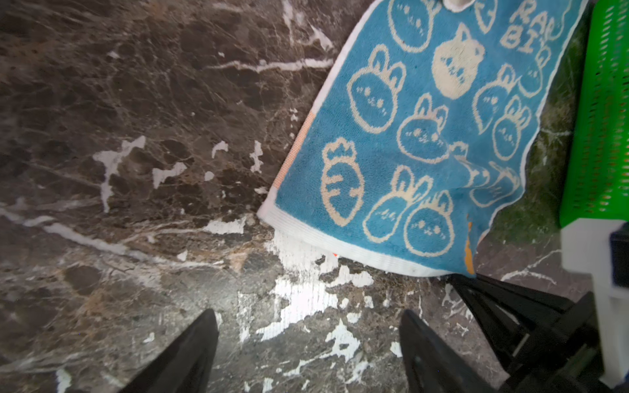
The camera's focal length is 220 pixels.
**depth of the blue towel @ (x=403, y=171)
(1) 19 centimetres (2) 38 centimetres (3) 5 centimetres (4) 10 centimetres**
1

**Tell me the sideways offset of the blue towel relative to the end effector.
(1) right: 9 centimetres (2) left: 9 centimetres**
1

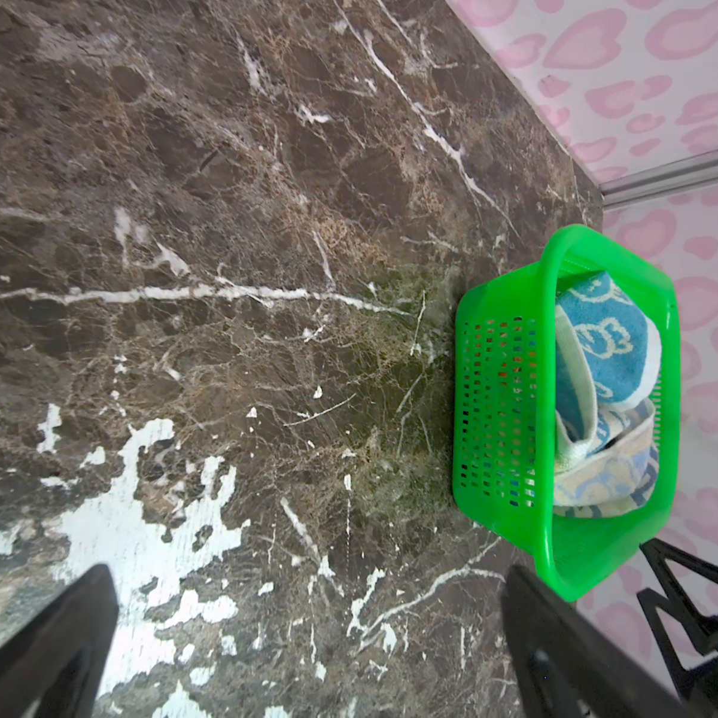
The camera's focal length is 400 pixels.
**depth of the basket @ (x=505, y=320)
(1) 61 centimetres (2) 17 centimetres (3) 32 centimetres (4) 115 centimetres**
3

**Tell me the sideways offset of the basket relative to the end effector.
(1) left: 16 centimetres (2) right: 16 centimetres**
2

